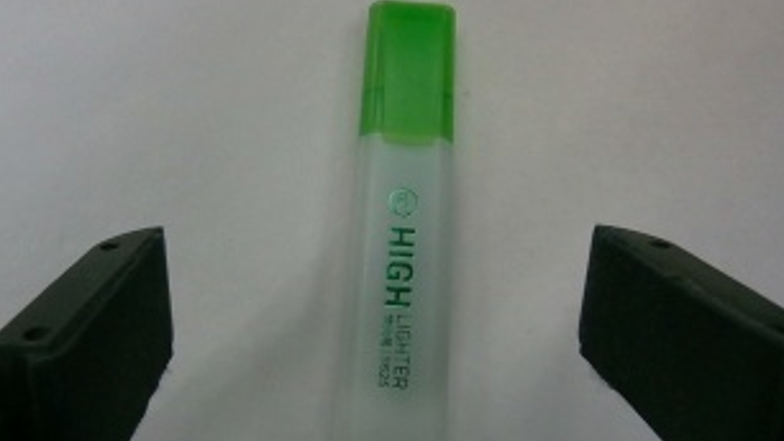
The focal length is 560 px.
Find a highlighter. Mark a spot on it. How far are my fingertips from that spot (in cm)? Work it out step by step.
Where the fingertips would meet: pixel (380, 255), depth: about 11.4 cm
Highlighter: pixel (390, 383), depth: about 12.3 cm
Forward = object depth - fingertip depth = 12.3 - 11.4 = 0.9 cm
Right of the fingertips: about 0.3 cm
Down from the fingertips: about 2.9 cm
Straight-line distance = sqrt(forward^2 + right^2 + down^2) = sqrt(0.9^2 + 0.3^2 + 2.9^2) = 3.1 cm
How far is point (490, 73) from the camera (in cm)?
15.8
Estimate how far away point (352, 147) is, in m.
0.153
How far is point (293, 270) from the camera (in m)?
0.143
